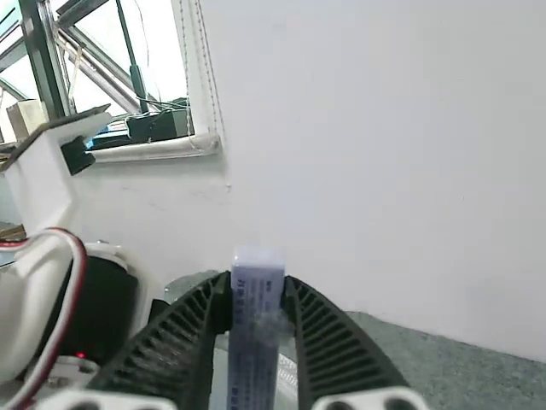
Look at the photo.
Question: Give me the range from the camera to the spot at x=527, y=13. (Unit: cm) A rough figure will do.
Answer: It's 35 cm away.

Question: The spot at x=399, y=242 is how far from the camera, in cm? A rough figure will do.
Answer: Approximately 49 cm.

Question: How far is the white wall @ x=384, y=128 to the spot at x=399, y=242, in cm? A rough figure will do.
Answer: Around 15 cm, point to point.

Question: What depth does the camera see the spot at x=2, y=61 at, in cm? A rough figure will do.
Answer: The spot at x=2, y=61 sits about 134 cm away.

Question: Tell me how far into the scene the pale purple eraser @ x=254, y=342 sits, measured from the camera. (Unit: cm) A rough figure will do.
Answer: Maybe 13 cm.

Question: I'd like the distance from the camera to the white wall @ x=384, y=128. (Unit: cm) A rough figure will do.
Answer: I'd say 46 cm.

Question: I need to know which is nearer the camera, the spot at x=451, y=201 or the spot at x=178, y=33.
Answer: The spot at x=451, y=201 is the nearer one.

